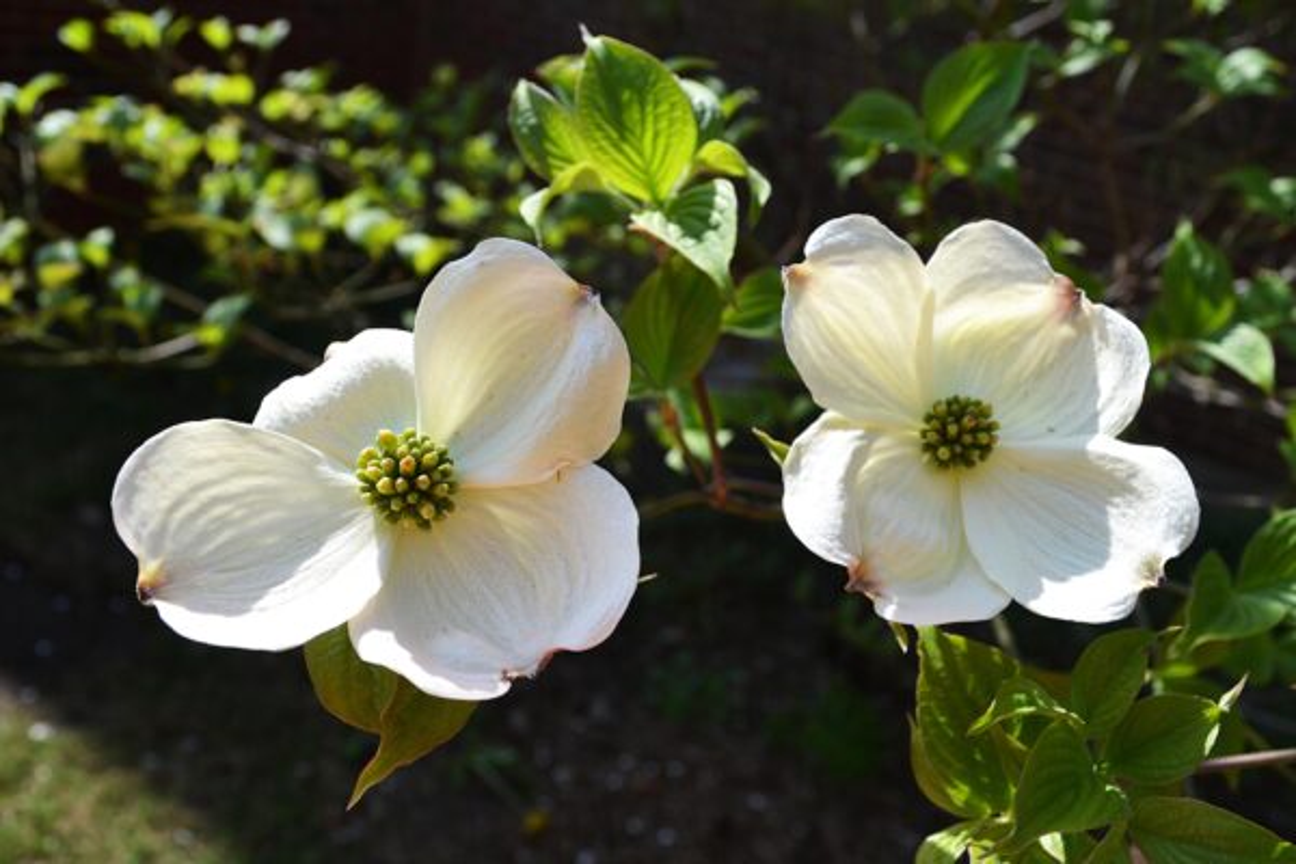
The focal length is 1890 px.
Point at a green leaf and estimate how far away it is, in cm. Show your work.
Position in the image: (949, 722)
Edge pixels: (949, 633), (966, 817)
Size in the image = √((966 - 949)² + (817 - 633)²) = 185 px
True size ≈ 3.0 cm
Depth = focal length · true size / size in the image = 1890 · 3.0 / 185 = 30.6 cm
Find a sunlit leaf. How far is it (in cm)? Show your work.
Position in the image: (633, 119)
Edge pixels: (601, 37), (666, 199)
Size in the image = √((666 - 601)² + (199 - 37)²) = 175 px
True size ≈ 3.1 cm
Depth = focal length · true size / size in the image = 1890 · 3.1 / 175 = 33.5 cm
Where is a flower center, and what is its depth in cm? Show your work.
Position in the image: (407, 478)
Edge pixels: (366, 448), (448, 513)
Size in the image = √((448 - 366)² + (513 - 448)²) = 105 px
True size ≈ 1.7 cm
Depth = focal length · true size / size in the image = 1890 · 1.7 / 105 = 30.6 cm
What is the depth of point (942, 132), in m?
0.41
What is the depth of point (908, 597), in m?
0.29
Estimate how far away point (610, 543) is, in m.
0.29
